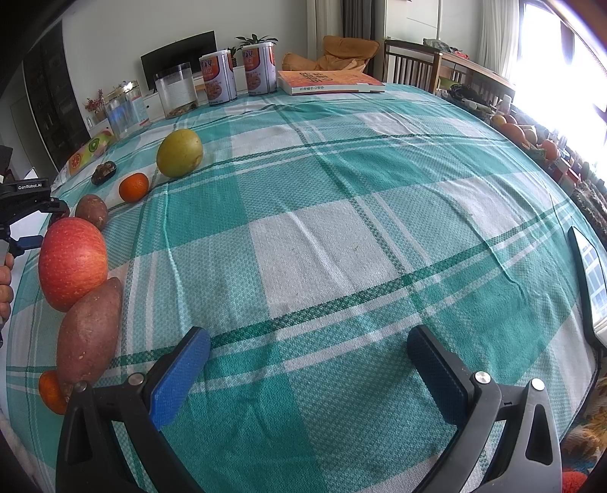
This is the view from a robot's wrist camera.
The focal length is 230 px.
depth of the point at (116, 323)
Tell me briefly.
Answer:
From the lens, the point at (116, 323) is about 4.1 in away.
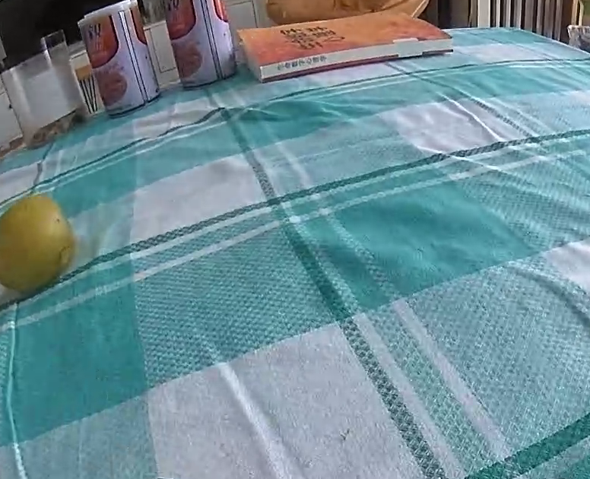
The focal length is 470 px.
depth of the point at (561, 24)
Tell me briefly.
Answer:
From the lens, the point at (561, 24) is about 62.1 in away.
